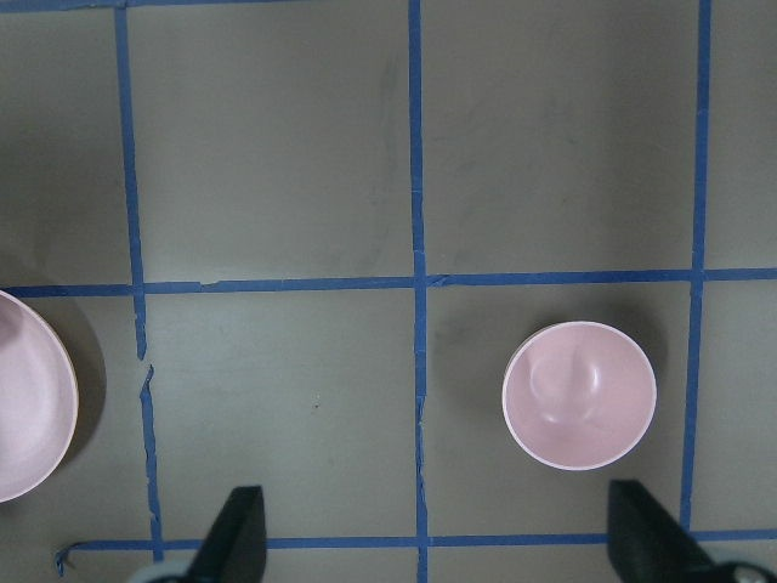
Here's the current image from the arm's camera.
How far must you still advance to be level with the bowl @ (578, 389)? 324 mm
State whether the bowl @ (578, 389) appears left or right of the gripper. Right
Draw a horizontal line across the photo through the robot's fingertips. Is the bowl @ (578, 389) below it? No
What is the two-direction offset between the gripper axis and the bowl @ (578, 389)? Right: 147 mm; down: 59 mm
